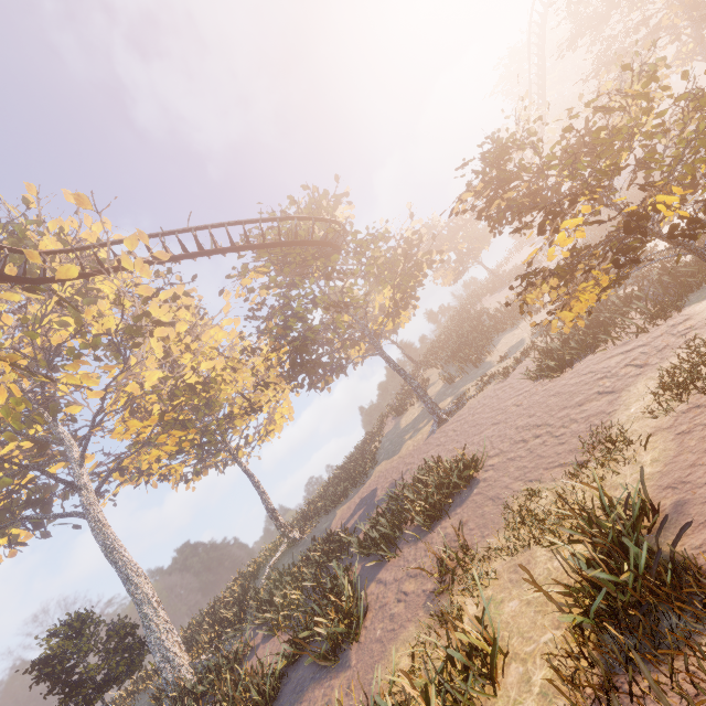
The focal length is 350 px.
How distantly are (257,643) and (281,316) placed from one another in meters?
16.3

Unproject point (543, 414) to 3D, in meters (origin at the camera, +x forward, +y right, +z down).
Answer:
(12.66, 6.82, 2.20)

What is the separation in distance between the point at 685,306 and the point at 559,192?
19.8 ft

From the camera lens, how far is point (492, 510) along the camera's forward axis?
406 inches

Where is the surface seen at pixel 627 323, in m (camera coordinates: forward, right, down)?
(13.55, 10.53, -1.12)

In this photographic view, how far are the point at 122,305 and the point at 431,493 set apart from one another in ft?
62.4

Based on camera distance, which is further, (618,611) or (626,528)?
(626,528)

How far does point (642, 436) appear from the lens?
27.5 feet

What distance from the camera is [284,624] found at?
14.1m

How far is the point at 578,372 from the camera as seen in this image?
13.3m

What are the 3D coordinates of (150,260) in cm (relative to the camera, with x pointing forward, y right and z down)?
(1986, -1139, -518)

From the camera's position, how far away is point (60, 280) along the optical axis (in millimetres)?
18438

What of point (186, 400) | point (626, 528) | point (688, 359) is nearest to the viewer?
point (626, 528)

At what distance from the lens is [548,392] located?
13.8 metres

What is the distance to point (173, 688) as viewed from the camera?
1622 cm

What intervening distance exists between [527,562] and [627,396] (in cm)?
576

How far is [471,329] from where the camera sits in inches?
1448

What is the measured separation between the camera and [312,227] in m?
20.2

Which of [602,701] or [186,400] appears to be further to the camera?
[186,400]

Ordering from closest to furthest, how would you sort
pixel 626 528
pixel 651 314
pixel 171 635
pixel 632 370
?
pixel 626 528 → pixel 632 370 → pixel 651 314 → pixel 171 635

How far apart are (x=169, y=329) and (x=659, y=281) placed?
25.5 meters

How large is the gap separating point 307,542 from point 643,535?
22.4 metres

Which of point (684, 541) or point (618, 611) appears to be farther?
point (684, 541)
